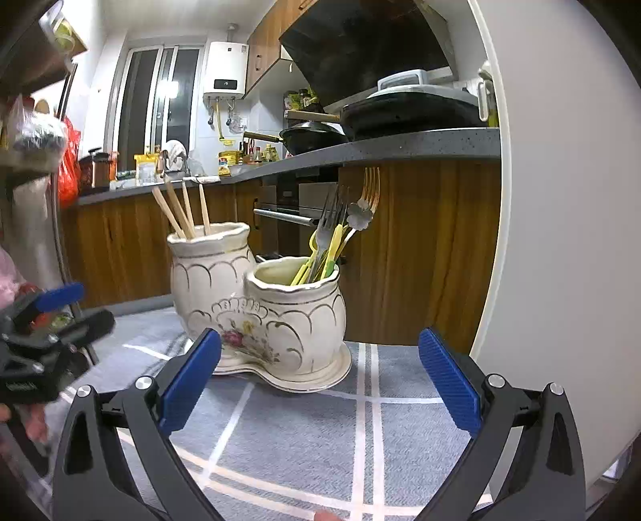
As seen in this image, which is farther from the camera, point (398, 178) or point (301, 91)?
point (301, 91)

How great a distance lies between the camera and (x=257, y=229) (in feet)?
3.86

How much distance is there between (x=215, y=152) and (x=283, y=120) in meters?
0.62

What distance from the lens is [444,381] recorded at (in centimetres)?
7.8

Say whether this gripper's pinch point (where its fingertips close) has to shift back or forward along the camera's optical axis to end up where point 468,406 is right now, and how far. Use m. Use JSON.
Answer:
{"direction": "back", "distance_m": 0.071}

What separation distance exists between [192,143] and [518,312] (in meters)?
2.18

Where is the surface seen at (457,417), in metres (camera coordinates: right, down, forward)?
(0.049, 0.053, 0.063)

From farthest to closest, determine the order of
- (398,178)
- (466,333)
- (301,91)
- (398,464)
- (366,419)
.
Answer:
(301,91) > (398,178) > (466,333) > (366,419) > (398,464)

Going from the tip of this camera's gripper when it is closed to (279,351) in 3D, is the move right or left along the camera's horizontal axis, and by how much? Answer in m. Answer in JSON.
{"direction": "left", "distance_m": 0.032}

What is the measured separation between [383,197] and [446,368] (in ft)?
1.43

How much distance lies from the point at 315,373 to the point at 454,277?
286 millimetres

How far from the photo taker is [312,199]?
69.9cm

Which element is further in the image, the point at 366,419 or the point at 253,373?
the point at 253,373

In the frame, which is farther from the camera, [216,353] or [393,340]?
[393,340]

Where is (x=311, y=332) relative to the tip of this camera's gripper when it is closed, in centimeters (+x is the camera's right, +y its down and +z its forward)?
(-0.6, 1.7, 5.7)

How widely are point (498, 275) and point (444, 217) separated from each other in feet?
0.58

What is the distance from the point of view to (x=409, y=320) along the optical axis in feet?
1.52

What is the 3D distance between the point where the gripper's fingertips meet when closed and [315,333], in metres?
0.06

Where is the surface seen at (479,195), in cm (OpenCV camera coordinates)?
(24.0, -10.0, 29.8)

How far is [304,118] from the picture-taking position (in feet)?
2.37

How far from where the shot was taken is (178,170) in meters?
1.56

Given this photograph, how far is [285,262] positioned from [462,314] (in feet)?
1.01

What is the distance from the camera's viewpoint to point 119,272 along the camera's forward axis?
1.15 metres

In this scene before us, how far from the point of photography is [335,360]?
8.96 inches

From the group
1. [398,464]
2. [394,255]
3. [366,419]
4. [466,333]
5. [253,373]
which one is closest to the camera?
[398,464]

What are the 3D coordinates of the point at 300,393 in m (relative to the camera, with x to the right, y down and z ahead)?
(-0.017, 0.129, 0.219)

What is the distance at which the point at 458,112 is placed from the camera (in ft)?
1.07
